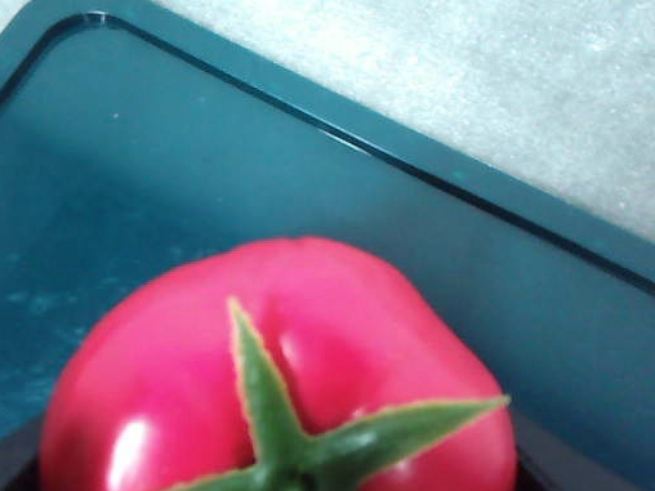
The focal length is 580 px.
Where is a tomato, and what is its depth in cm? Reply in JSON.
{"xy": [155, 415], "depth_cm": 8.1}
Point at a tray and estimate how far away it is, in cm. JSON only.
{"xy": [117, 144], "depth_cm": 16.5}
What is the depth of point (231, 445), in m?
0.081
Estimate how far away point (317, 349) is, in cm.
8.6
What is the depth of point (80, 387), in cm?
8.9
